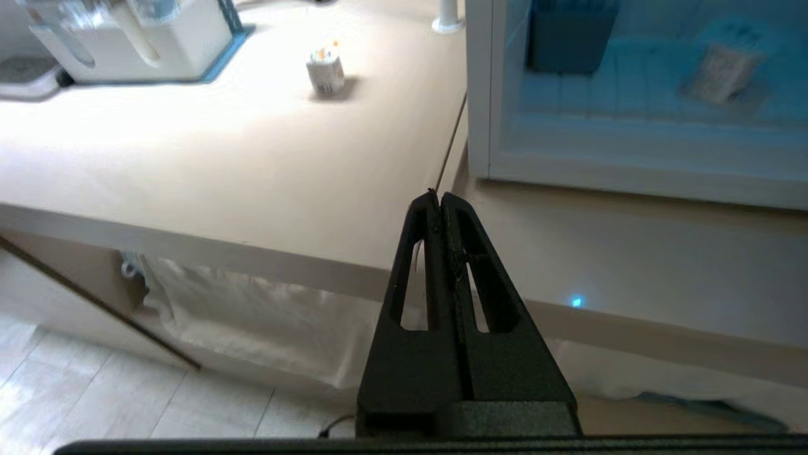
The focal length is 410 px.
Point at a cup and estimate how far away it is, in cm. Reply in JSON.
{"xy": [325, 71], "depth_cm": 58.3}
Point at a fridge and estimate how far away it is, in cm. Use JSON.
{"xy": [480, 95], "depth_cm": 36.6}
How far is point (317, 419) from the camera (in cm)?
119.8
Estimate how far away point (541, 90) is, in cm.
46.3
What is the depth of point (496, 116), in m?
0.382
